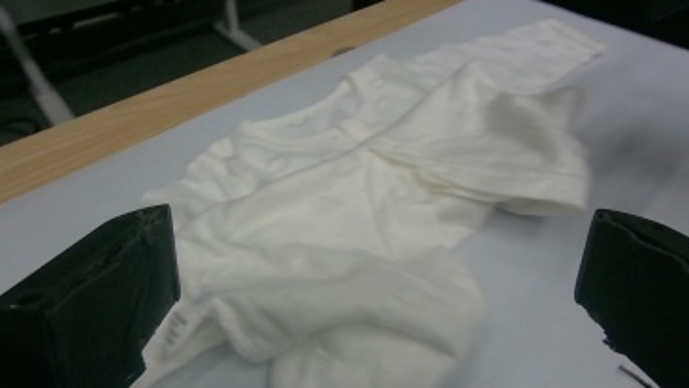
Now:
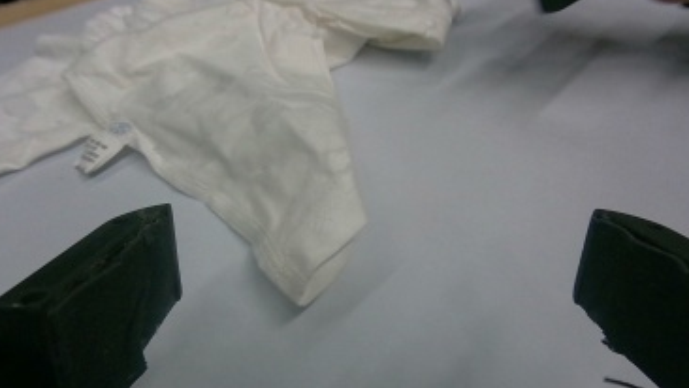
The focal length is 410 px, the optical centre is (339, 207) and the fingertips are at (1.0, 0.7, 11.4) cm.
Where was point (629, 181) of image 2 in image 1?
out of view
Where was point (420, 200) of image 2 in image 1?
out of view
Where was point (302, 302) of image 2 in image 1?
out of view
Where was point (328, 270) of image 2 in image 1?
out of view
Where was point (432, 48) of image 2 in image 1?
[568, 213]
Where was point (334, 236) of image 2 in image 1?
out of view
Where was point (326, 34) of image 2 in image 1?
[442, 202]
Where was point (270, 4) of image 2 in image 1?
[379, 161]
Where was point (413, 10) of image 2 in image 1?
[539, 171]
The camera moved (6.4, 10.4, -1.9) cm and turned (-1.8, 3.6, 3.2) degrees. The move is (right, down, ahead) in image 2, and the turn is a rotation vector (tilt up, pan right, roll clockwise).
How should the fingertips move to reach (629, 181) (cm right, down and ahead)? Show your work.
In image 1: out of view, so can't triangulate
Depth by eye ≈ 21.4 cm
Right of the camera ≈ 15.3 cm
Down from the camera ≈ -1.4 cm
From the fingertips = (right, down, depth) − fingertips = (15.3, -1.4, 21.4) − (1.0, 0.7, 11.4) = (14.3, -2.1, 10.0) cm
If I closed now, would that point be between the fingertips? no
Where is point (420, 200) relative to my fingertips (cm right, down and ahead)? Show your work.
In image 1: out of view, so can't triangulate
Depth by eye ≈ 20.0 cm
Right of the camera = (x − centre x) × depth / focal length = (420 − 339) × 20.0 / 410 = 4.0 cm
Down from the camera = (y − centre y) × depth / focal length = (200 − 207) × 20.0 / 410 = -0.3 cm
From the fingertips = (right, down, depth) − fingertips = (4.0, -0.3, 20.0) − (1.0, 0.7, 11.4) = (3.0, -1.0, 8.6) cm
If I closed now, would that point be between the fingertips? no
